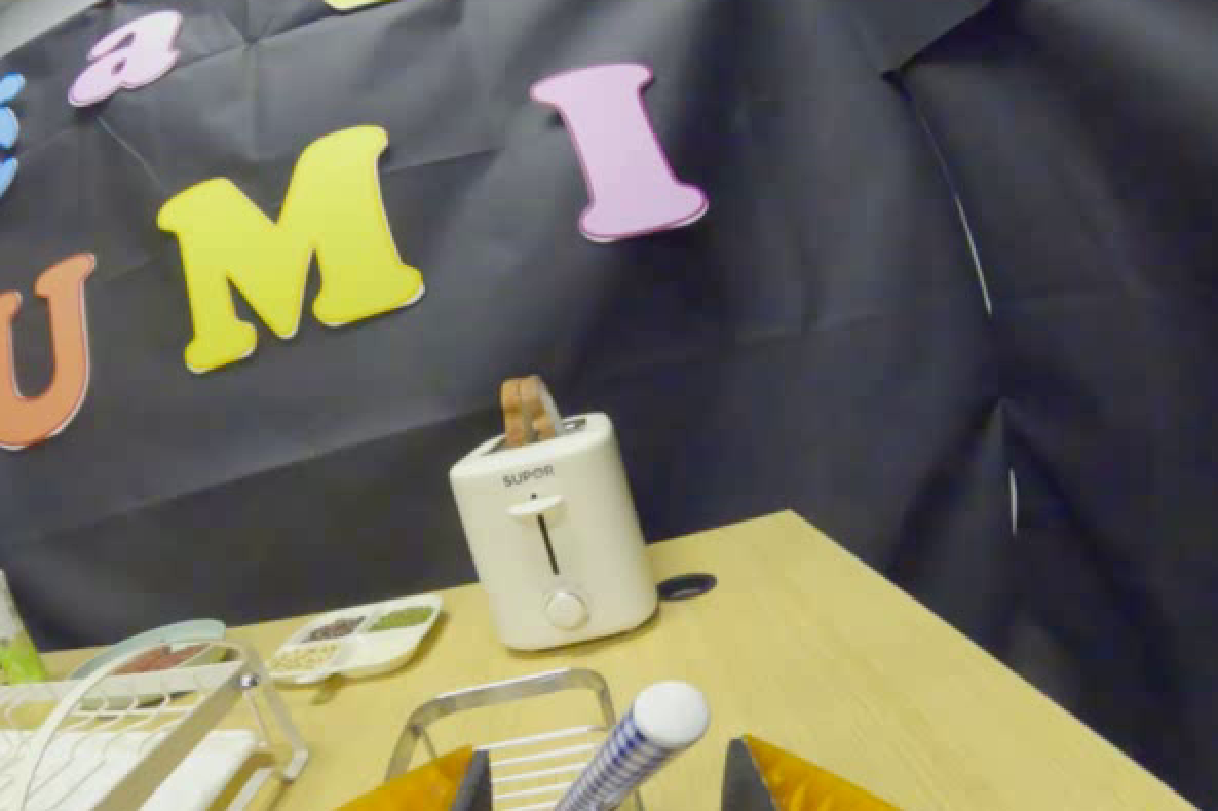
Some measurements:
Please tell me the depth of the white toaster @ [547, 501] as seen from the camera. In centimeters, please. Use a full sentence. The white toaster @ [547, 501] lies at roughly 42.9 centimeters from the camera.
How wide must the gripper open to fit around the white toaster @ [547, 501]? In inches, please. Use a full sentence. The estimated width of the white toaster @ [547, 501] is 4.6 inches.
